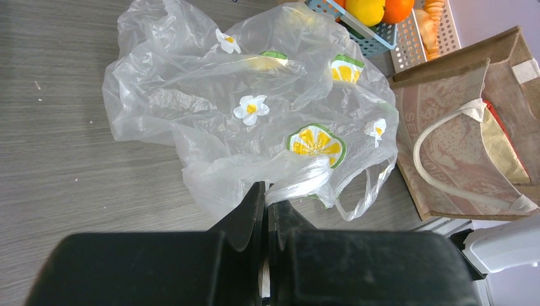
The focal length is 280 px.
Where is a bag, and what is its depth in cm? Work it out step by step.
Position in the image: (263, 95)
Opposite edges: (106, 107), (397, 113)
Apparent size = sqrt((397 - 106)^2 + (113 - 107)^2) = 291 px
Actual size: about 32.2 cm
Depth = focal length * actual size / apparent size = 280 * 32.2 / 291 = 31.0 cm
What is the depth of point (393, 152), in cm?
32.1
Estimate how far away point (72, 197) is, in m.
0.320
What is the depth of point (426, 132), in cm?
46.1
